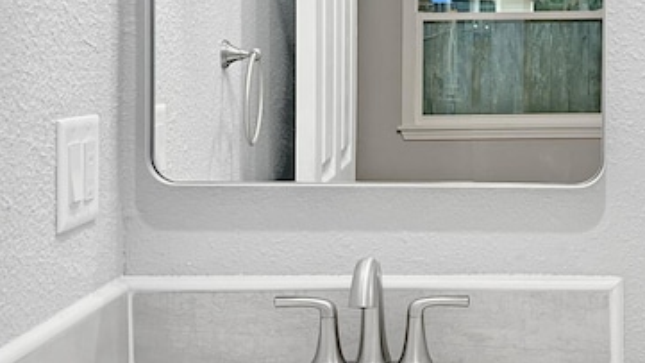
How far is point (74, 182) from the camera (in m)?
1.33
